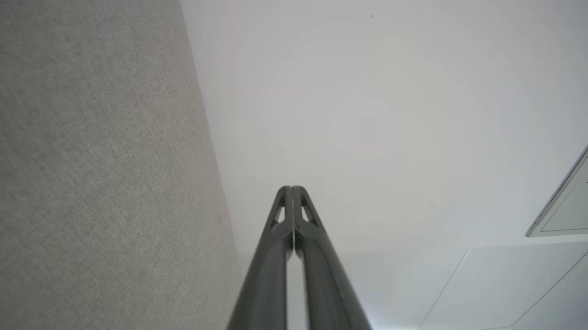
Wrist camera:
1. Which one is more distant from the lens: point [116, 312] or point [63, 310]?
1: point [63, 310] 2: point [116, 312]
2
2. Given point [117, 132] and point [77, 285], return the one closer to the camera.
1: point [77, 285] 2: point [117, 132]
1
3. camera to point [173, 26] longer than camera to point [105, 317]?
1: Yes 2: No
1
